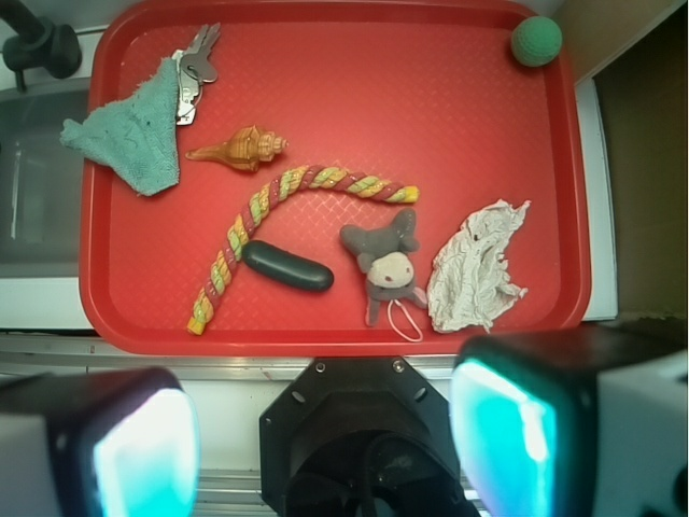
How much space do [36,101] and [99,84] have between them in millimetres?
77

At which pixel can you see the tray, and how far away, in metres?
(324, 323), 0.273 metres

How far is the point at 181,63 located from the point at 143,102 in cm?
4.6

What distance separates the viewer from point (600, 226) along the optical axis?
11.24 inches

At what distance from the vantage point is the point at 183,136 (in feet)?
0.92

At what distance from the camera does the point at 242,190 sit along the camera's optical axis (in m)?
0.28

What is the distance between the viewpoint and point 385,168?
28.1 centimetres

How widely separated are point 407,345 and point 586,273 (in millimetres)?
153

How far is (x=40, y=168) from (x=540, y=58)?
43.3 centimetres

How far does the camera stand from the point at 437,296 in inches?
10.45

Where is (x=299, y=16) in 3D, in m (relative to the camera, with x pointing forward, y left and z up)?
(0.285, 0.023, 0.205)

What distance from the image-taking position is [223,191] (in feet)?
0.92

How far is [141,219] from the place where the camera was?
0.28m

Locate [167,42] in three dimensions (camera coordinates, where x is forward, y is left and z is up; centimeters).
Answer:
(28.8, 13.6, 18.8)

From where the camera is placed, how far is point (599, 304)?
0.28 metres

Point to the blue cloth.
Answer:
(135, 136)
